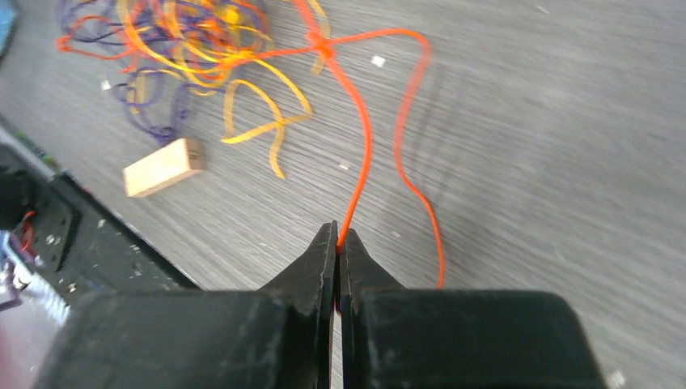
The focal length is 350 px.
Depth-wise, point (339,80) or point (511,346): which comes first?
The nearer to the camera, of point (339,80) and point (511,346), is point (511,346).
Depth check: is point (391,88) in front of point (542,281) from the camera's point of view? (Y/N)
N
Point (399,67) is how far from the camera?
From the lens, point (399,67) is about 192 mm away.
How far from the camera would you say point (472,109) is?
Relative to the camera, point (472,109) sits at a depth of 173 mm.
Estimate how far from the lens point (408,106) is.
Point (408,106) sits 188 mm from the camera.
